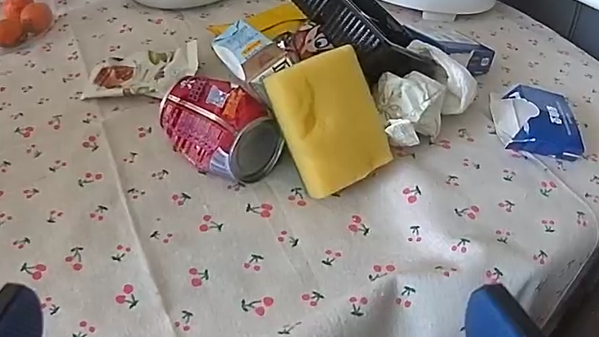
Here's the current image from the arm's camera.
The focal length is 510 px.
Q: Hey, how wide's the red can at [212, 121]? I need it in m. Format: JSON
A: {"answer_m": 0.07}
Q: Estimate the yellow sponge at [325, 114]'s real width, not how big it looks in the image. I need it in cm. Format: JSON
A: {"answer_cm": 6}
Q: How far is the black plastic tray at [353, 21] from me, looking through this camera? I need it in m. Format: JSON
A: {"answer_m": 0.34}
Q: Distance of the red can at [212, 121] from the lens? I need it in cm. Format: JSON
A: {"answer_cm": 35}
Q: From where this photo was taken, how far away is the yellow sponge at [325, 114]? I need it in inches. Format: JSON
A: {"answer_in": 13}
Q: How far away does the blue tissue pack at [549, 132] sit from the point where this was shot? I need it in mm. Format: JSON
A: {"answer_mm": 351}
